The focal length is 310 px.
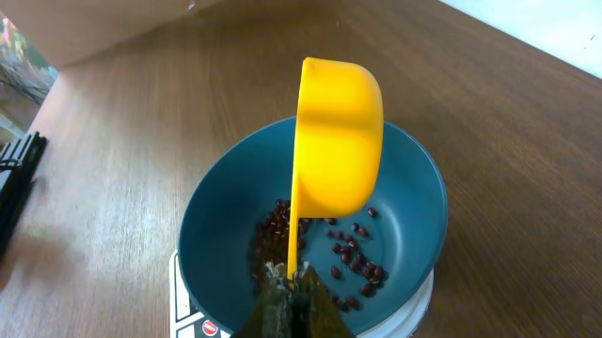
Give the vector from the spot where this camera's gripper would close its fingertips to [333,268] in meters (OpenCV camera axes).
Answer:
(0.026, 0.039, 0.129)

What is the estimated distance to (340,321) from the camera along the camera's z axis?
0.199 ft

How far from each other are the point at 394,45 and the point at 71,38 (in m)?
0.800

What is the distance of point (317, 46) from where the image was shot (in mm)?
524

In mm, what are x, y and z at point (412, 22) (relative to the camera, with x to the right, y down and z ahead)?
(186, -239, 495)

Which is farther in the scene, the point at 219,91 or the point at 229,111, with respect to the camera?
the point at 219,91

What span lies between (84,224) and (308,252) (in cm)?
31.6

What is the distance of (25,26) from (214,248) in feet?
2.880

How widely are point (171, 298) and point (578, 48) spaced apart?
49.1 centimetres

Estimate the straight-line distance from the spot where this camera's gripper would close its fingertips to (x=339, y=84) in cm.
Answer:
6.8

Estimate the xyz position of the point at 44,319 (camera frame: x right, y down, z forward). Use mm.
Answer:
(-260, 155, 310)

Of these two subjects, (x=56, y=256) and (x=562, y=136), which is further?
(x=56, y=256)

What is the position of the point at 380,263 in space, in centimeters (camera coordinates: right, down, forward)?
(5.9, 6.8, 21.9)

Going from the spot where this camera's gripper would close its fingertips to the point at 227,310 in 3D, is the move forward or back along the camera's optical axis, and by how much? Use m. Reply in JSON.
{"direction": "forward", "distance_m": 0.087}

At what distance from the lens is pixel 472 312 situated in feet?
0.714

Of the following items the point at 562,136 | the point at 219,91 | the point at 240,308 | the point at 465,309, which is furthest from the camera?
the point at 219,91

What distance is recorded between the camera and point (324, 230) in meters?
0.249

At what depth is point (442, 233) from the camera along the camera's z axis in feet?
0.507

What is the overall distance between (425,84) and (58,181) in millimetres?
551

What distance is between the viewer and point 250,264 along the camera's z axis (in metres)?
0.238

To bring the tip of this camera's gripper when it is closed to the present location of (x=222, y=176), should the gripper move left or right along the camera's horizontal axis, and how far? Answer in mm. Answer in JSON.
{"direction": "left", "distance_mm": 60}

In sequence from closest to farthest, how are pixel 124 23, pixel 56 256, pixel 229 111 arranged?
pixel 56 256
pixel 229 111
pixel 124 23

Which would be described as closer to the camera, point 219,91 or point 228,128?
point 228,128

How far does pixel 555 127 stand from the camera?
29.9cm

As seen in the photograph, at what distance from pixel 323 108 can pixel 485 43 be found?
16.46 inches

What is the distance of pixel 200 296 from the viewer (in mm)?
175

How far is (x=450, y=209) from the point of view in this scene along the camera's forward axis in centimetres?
27.2
